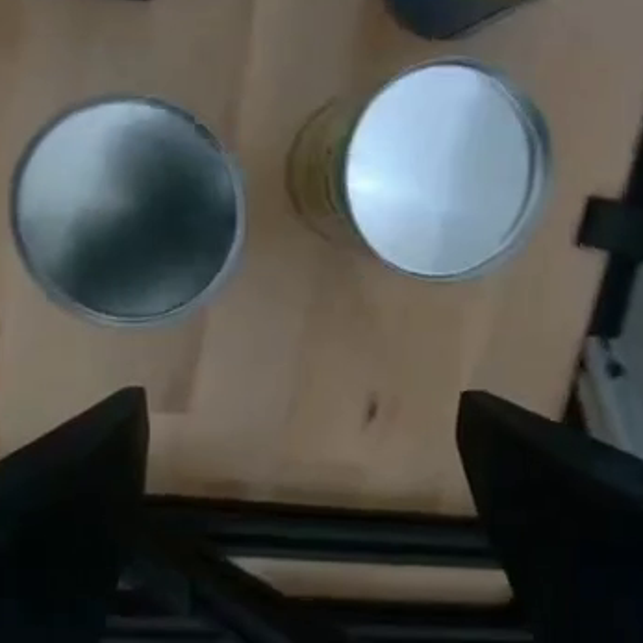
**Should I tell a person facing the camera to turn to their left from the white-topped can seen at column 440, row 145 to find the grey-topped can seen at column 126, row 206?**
no

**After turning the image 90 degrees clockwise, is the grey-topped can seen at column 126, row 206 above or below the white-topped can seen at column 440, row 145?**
above

